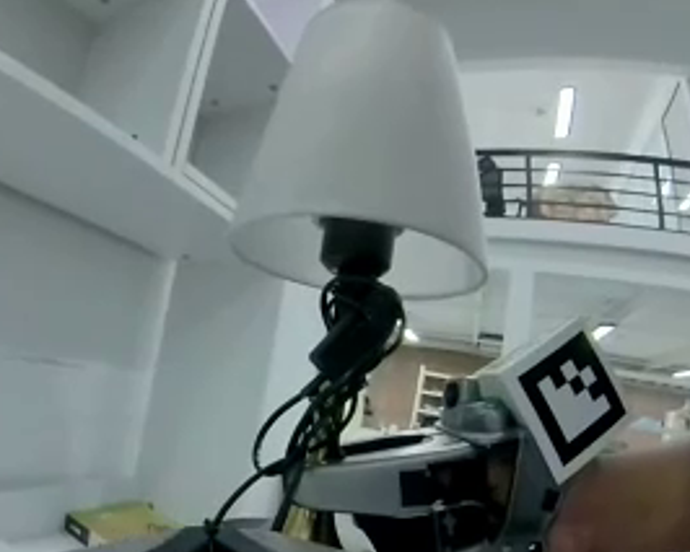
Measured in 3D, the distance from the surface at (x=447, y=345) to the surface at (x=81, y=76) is 5.4 meters.
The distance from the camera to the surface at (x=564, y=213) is 4.2 meters.
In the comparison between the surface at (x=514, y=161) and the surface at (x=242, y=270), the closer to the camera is the surface at (x=242, y=270).
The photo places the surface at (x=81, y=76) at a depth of 0.5 meters.
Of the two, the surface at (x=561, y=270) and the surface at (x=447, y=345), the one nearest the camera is the surface at (x=561, y=270).
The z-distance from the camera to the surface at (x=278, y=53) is 0.6 meters.
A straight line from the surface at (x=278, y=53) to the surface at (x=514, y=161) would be 4.5 meters long.
